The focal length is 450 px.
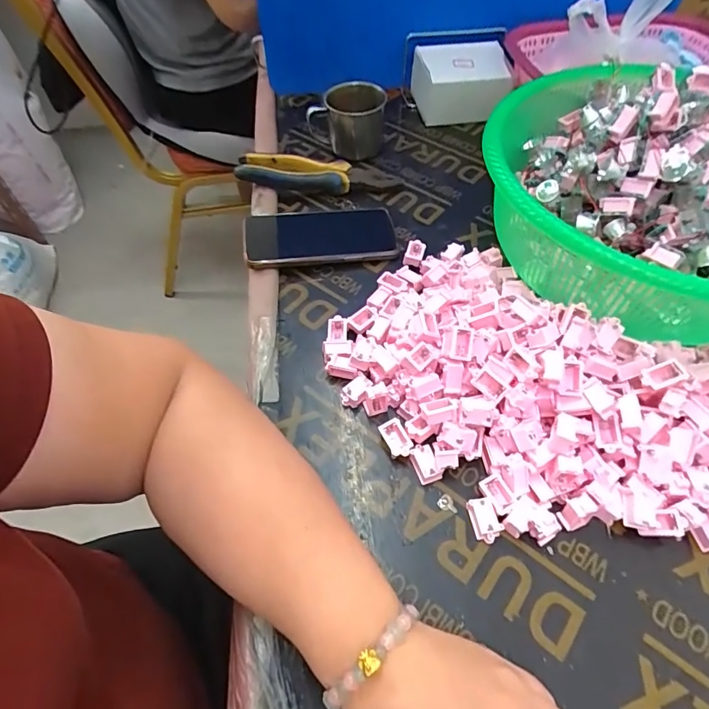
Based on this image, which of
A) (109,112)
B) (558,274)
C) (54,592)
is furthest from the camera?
(109,112)

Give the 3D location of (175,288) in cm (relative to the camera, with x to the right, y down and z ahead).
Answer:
(-54.4, -19.9, 136.0)

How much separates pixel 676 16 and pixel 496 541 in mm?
833

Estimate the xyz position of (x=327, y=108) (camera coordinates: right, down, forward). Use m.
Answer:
(-0.033, -0.299, 0.546)

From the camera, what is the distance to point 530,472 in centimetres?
33.2

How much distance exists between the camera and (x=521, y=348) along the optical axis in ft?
1.164

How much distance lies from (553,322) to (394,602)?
9.74 inches

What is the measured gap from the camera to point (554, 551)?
12.64 inches

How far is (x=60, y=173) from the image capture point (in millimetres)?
1476

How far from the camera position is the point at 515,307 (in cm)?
37.5

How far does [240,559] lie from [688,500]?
1.011 ft

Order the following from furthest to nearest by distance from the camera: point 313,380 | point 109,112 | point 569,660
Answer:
1. point 109,112
2. point 313,380
3. point 569,660

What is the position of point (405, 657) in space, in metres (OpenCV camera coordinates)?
(0.027, 0.160, 0.237)

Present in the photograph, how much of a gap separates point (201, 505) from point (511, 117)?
43.9 centimetres

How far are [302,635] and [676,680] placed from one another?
0.235 metres

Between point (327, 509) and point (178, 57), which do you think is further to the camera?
point (178, 57)

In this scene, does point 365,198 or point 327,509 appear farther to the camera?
point 365,198

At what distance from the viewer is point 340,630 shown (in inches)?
9.44

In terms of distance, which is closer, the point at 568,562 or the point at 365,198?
the point at 568,562

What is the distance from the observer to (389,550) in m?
0.322

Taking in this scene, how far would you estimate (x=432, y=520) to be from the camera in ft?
1.095

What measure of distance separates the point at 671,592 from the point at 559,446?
12.0 centimetres

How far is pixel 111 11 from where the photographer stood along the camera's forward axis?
0.869m
